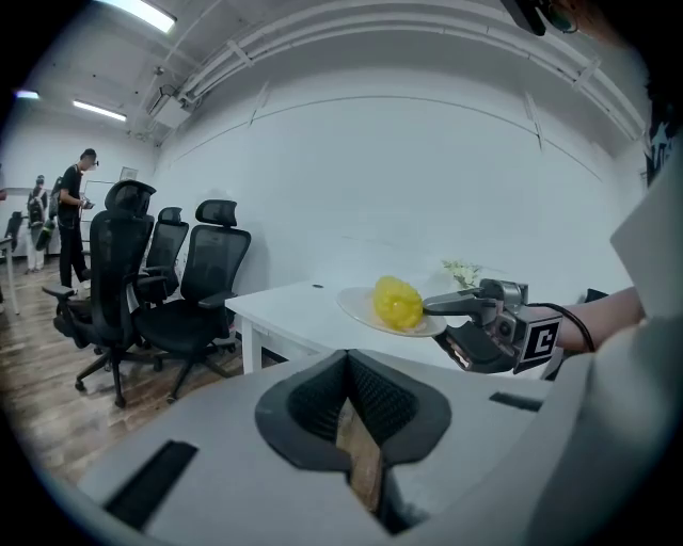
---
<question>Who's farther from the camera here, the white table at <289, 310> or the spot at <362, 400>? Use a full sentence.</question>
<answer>Between the spot at <362, 400> and the white table at <289, 310>, the one that lies farther from the camera is the white table at <289, 310>.</answer>
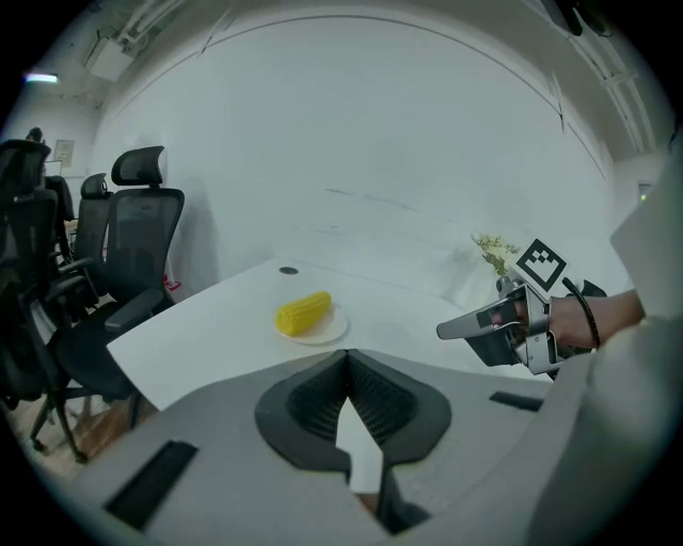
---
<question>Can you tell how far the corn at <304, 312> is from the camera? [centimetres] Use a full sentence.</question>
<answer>Looking through the camera, the corn at <304, 312> is about 27.5 centimetres away.</answer>
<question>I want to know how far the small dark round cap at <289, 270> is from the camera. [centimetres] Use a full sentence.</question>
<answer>The camera sees the small dark round cap at <289, 270> at a depth of 57.9 centimetres.</answer>
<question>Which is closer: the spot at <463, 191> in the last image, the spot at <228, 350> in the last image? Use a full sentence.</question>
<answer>Weighing the spot at <463, 191> in the last image against the spot at <228, 350> in the last image for camera distance, the nearer is the spot at <228, 350> in the last image.</answer>
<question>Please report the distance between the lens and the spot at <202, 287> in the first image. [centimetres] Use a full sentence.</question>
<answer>Relative to the camera, the spot at <202, 287> in the first image sits at a depth of 97.3 centimetres.</answer>
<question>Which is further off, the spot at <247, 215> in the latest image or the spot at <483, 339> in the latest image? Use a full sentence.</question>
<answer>Measured from the camera, the farther of the spot at <247, 215> in the latest image and the spot at <483, 339> in the latest image is the spot at <247, 215> in the latest image.</answer>
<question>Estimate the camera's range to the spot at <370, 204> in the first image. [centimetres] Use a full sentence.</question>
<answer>Seen from the camera, the spot at <370, 204> in the first image lies at a depth of 93.6 centimetres.</answer>
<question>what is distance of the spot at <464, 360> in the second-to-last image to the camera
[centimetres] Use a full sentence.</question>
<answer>From the lens, the spot at <464, 360> in the second-to-last image is about 16.3 centimetres away.</answer>
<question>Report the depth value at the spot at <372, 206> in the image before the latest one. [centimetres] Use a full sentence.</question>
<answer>The depth of the spot at <372, 206> in the image before the latest one is 93.4 centimetres.</answer>
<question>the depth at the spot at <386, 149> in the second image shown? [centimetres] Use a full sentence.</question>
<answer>Measured from the camera, the spot at <386, 149> in the second image shown is 52.6 centimetres away.</answer>
